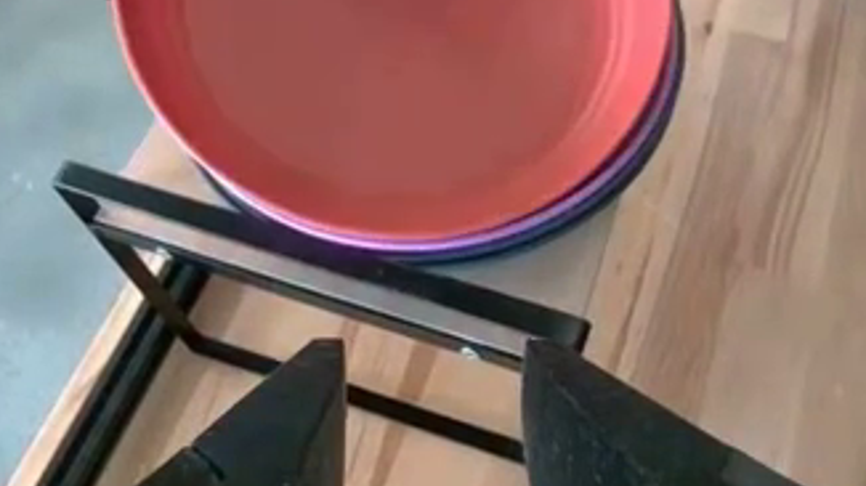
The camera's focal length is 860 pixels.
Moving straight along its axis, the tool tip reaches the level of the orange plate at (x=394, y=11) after 25.7 centimetres.
